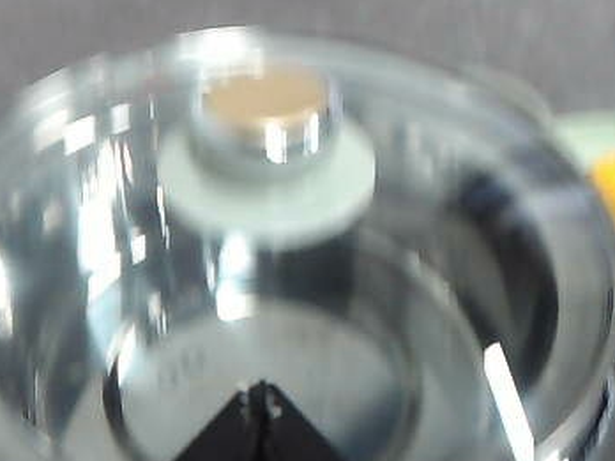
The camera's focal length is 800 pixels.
Prompt: From the camera, how far is the spot at (x=428, y=126)? A rough figure will do.
Response: approximately 35 centimeters

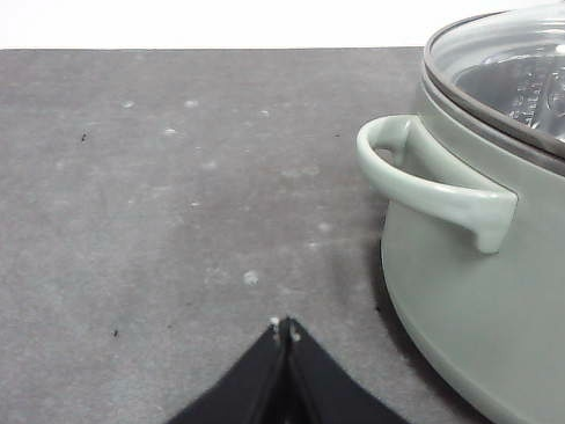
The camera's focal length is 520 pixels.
Prompt: From the camera, how far is the spot at (x=562, y=146)? A rough figure will do.
Response: approximately 16 centimeters

